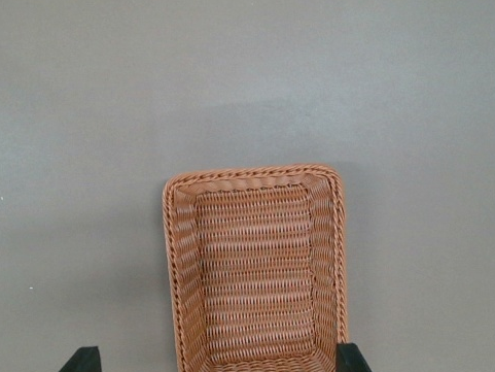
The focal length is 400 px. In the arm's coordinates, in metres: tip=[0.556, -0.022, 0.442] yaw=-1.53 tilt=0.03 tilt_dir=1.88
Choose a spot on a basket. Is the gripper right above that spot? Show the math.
Basket: at (255, 235)
Where the gripper would land: (245, 210)
Gap right in the picture ≈ 0.015 m
Gap up in the picture ≈ -0.038 m
Picture right, in the arm's axes = (cos(yaw), sin(yaw)) = (cos(-1.53), sin(-1.53)) = (0.041, -0.999)
Picture up, in the arm's axes = (-sin(yaw), cos(yaw)) = (0.999, 0.041)
Move = gap right × picture right + gap up × picture up = 0.015 × (0.041, -0.999) + (-0.038) × (0.999, 0.041) = (-0.037, -0.017) m
New position = tip + move = (0.556, -0.022) + (-0.037, -0.017) = (0.519, -0.039) m
Length of the move = √((-0.037)² + (-0.017)²) = 0.041 m
Lined up (within 0.02 m)? 0.041 ≥ 0.02, so no
